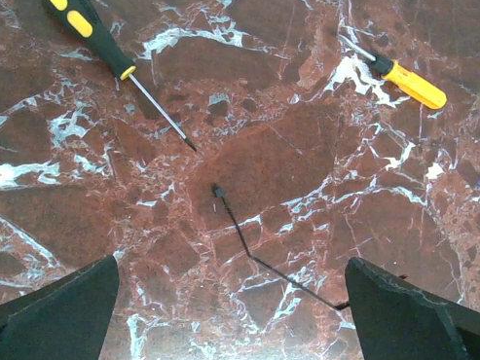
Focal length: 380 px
Prompt: Relative to my fingertips, how far to the side is the orange-handled screwdriver at (412, 84), in inches? Tell me briefly.
Response: About 6.9 in right.

Prompt: Is the black-handled screwdriver at (66, 1) further left than the gripper is? Write 1 for yes and 0 for no.
Response: 1

Prompt: How far forward of the tool tip is the orange-handled screwdriver at (412, 84), along the tool axis, in inches? Tell me briefly.
Response: Around 9.4 in forward.

